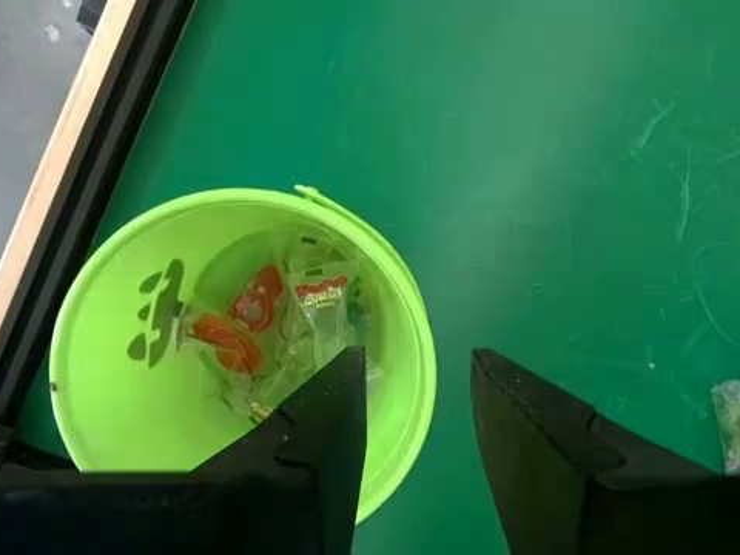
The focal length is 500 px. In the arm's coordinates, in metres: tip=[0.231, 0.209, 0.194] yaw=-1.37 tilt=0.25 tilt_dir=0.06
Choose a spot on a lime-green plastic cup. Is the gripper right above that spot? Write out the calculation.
Lime-green plastic cup: pixel (147, 418)
Going straight down, the gripper lands at: (392, 303)
Error right in the picture ≈ -0.116 m
Error up in the picture ≈ -0.057 m
Picture right, in the arm's axes = (cos(yaw), sin(yaw)) = (cos(-1.37), sin(-1.37)) = (0.199, -0.980)
Picture up, in the arm's axes = (-sin(yaw), cos(yaw)) = (0.980, 0.199)
Move = error right × picture right + error up × picture up = -0.116 × (0.199, -0.980) + (-0.057) × (0.980, 0.199) = (-0.079, 0.102) m
Target = tip + move = (0.231, 0.209) + (-0.079, 0.102) = (0.152, 0.311) m
Distance to move = √((-0.079)² + 0.102²) = 0.129 m
Lined up (within 0.02 m)? 0.129 ≥ 0.02, so no
